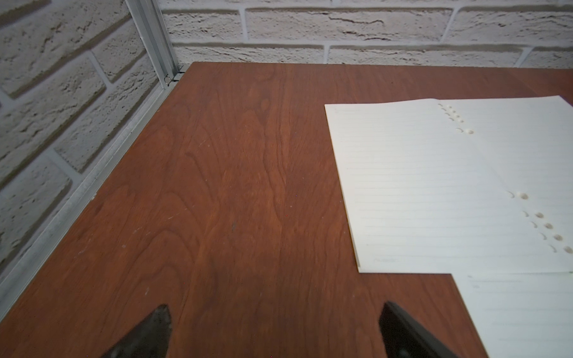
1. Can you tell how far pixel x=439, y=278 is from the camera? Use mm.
155 mm.
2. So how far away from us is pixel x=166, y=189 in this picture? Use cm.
21.5 cm.
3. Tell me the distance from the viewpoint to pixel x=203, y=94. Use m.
0.332 m.
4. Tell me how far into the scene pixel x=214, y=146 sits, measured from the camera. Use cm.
25.3 cm.
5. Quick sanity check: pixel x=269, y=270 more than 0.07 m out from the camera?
Yes.
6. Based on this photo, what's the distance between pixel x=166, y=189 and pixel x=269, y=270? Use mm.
136 mm.
